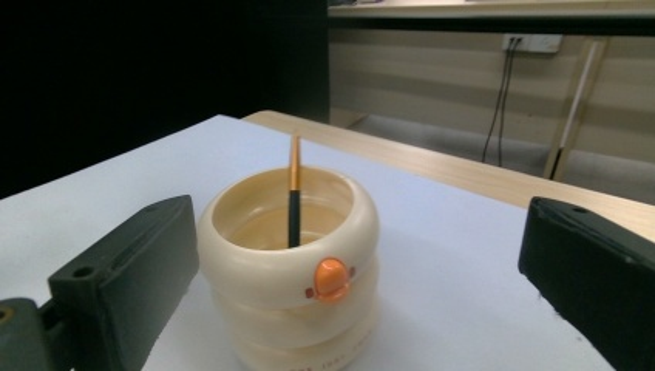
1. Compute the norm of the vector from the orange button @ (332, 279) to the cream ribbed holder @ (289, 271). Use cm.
They're about 2.0 cm apart.
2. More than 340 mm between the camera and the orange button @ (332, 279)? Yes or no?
no
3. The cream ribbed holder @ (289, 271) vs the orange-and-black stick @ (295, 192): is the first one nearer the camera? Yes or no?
yes
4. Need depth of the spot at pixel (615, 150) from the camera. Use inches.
About 46.0 in from the camera.
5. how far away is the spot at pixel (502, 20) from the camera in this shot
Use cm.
The camera is 88.5 cm from the spot at pixel (502, 20).
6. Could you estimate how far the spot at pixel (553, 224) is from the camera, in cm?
That's 7.6 cm.
